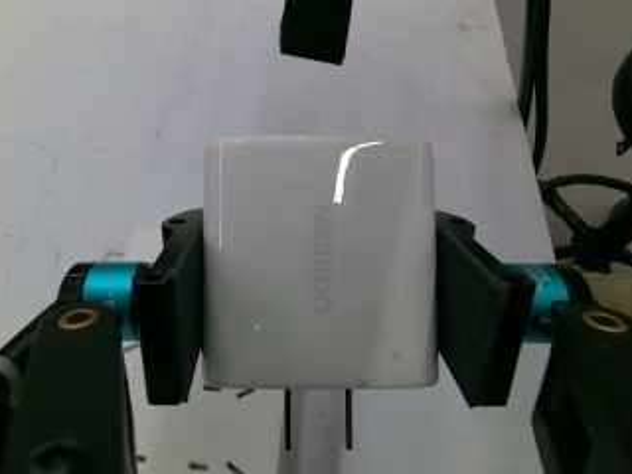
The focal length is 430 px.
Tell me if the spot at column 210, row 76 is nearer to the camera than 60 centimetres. yes
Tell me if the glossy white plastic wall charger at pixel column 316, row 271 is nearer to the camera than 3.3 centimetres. no
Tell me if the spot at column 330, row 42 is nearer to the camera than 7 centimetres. no
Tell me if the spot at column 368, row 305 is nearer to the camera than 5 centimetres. no
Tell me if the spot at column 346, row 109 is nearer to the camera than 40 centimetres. yes
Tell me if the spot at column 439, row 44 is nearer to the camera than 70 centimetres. yes
